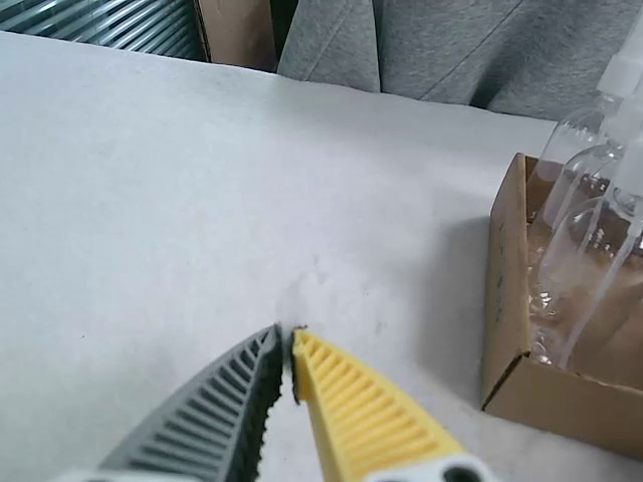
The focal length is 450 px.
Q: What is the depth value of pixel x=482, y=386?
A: Maybe 26.4 cm.
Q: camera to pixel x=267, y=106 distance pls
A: 49.2 cm or so.
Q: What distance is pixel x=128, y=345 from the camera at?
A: 27.6 cm, roughly.
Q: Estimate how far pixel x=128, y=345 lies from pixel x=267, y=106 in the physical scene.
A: Roughly 30.7 cm.
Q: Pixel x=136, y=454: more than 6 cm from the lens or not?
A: yes
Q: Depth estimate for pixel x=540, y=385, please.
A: About 21.8 cm.
